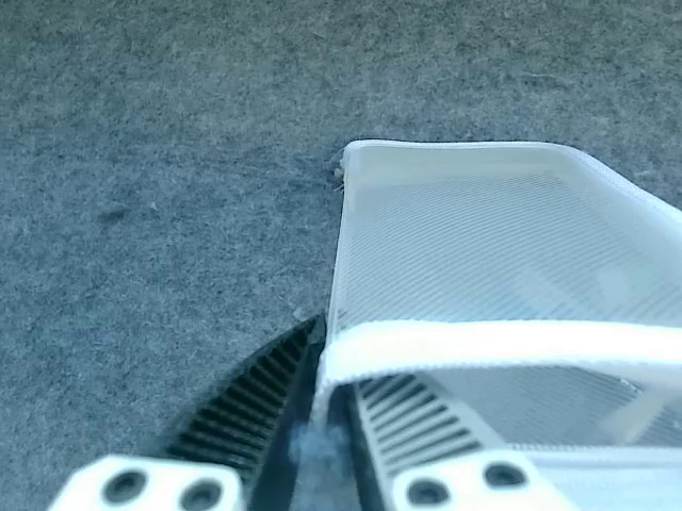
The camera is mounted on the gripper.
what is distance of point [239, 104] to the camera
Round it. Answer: about 31 centimetres
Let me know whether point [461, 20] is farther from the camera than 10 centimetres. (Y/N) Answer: Y
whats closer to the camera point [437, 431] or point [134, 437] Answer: point [437, 431]
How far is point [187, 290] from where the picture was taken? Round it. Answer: about 29 centimetres
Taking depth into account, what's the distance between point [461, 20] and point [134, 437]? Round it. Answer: about 32 centimetres
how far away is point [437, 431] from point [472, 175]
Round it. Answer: about 20 centimetres
